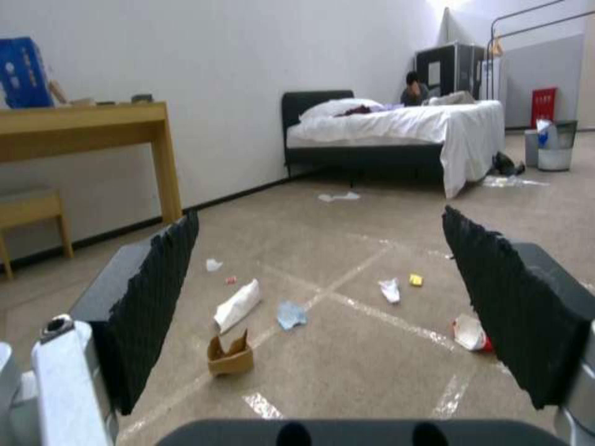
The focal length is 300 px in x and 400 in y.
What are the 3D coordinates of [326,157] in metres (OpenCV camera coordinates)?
(0.303, -0.521, 3.227)

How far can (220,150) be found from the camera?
10.051 ft

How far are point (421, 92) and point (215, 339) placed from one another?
4.68 meters

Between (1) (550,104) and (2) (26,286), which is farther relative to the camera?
(1) (550,104)

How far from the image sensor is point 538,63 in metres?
5.26

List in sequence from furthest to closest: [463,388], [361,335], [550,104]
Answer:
[550,104]
[361,335]
[463,388]

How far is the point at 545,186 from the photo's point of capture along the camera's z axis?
2.34 m

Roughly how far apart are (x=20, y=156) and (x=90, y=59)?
0.72 meters

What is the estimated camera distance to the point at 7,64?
67.06 inches

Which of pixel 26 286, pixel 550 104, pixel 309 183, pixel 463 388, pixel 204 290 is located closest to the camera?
pixel 463 388

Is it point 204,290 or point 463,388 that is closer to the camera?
point 463,388

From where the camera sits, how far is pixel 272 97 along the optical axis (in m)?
3.48

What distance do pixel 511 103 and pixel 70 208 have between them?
271.29 inches

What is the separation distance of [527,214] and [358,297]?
1.36m

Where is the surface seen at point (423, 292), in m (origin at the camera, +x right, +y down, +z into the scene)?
(0.512, 0.215, 1.229)

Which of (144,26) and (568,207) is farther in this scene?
(144,26)

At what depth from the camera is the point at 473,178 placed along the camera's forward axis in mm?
2462

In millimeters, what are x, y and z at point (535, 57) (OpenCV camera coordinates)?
(4172, -2179, 5264)

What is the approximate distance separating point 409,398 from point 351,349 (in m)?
0.23

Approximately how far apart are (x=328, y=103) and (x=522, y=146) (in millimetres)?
2511

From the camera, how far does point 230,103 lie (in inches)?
122.36

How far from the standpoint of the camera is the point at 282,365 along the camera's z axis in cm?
95.9

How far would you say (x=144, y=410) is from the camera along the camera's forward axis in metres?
0.86
